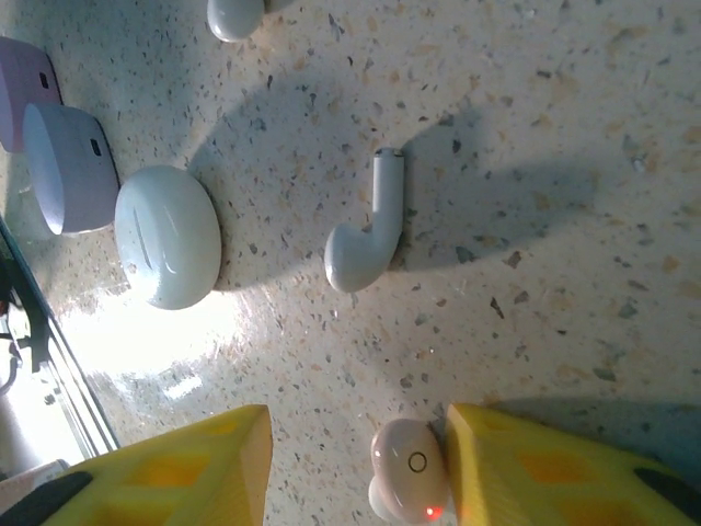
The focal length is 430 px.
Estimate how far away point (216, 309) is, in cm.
15.4
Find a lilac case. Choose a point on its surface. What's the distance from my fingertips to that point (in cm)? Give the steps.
Where the fingertips would meet: at (358, 426), depth ~ 9.3 cm
Lilac case: at (71, 164), depth ~ 17.7 cm
Forward = object depth - fingertip depth = 17.7 - 9.3 = 8.4 cm
Right of the fingertips ~ -11.8 cm
Down from the fingertips ~ -7.7 cm
Straight-line distance = sqrt(forward**2 + right**2 + down**2) = sqrt(8.4**2 + (-11.8)**2 + (-7.7)**2) = 16.4 cm
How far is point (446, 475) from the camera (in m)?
0.092
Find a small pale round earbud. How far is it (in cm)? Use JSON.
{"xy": [408, 492], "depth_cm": 8.8}
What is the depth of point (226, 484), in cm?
6.3
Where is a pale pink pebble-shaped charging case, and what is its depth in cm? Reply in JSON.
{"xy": [27, 79], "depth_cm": 21.4}
